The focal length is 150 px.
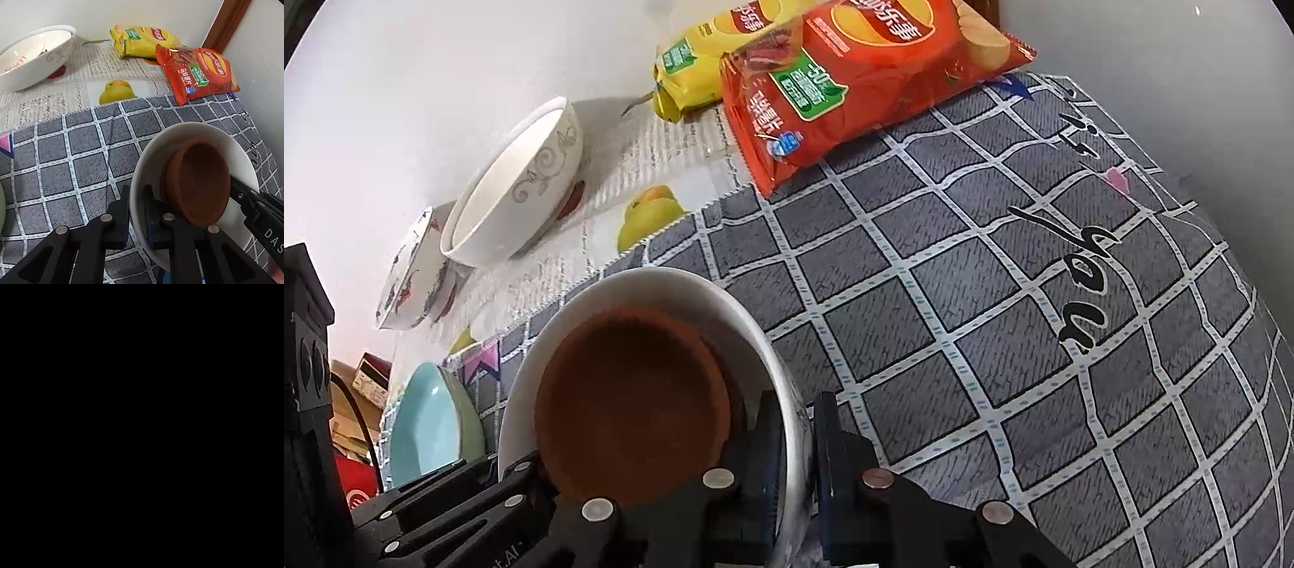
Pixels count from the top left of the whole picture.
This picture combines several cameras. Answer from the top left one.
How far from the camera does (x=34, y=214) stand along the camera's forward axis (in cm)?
11.2

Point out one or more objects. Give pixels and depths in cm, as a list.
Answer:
- brown dish (200,184): 11.6 cm

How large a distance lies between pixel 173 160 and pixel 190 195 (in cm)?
4.1

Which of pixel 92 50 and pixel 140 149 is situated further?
pixel 92 50

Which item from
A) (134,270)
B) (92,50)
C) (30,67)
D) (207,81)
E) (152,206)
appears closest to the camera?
(152,206)

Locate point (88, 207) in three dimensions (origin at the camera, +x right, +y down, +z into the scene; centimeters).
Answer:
(-5.6, 6.7, 13.3)

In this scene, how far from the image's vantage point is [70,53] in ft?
0.656

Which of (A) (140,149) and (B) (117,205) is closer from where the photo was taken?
(B) (117,205)

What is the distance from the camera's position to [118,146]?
171 mm

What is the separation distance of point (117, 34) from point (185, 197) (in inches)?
12.68

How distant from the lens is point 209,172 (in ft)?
0.385

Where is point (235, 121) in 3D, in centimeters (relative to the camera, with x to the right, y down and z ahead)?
(19.2, -4.6, 25.2)

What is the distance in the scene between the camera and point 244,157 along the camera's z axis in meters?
0.117

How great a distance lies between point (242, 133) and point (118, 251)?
0.286 metres

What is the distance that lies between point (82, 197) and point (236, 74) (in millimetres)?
546

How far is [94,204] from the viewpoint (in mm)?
135

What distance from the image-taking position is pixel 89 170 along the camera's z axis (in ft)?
0.494

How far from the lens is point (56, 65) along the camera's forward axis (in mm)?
180
